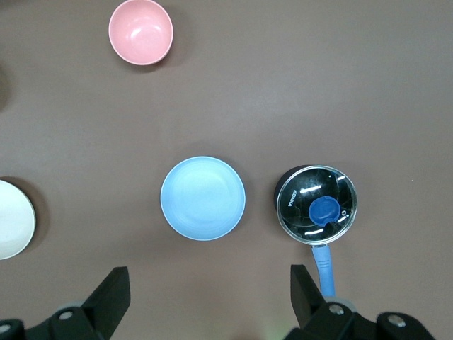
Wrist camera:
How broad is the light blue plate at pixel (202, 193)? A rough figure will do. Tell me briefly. My estimate is 20 centimeters.
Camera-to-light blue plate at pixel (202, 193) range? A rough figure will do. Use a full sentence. The light blue plate at pixel (202, 193) sits about 67 centimeters away.
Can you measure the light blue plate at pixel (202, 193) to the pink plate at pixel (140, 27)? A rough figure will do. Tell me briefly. I'd say 41 centimeters.
